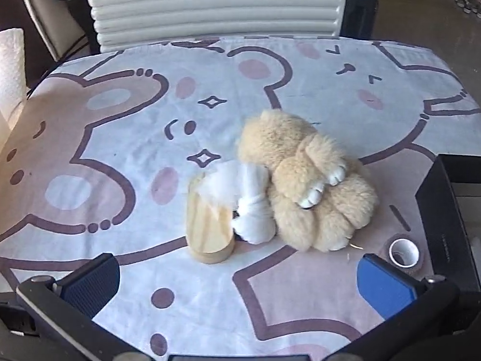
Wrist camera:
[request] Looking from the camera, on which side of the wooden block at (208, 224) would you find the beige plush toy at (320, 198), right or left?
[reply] right
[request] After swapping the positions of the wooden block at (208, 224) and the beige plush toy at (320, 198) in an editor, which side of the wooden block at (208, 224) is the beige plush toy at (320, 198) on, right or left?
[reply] left
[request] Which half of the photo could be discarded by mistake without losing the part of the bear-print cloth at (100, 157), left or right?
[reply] right
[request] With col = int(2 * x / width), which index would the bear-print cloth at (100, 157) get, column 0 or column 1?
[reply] column 0
